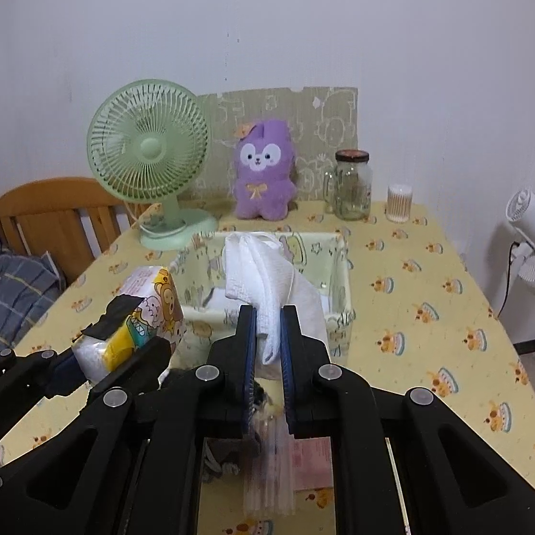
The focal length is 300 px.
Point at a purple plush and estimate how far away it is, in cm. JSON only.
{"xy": [264, 157], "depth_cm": 61.6}
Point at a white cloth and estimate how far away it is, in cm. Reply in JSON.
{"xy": [261, 278], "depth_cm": 12.7}
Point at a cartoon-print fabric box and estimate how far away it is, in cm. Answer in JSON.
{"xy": [320, 256], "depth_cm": 37.5}
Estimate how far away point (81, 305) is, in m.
0.416
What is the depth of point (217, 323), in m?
0.254
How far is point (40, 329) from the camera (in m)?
0.359
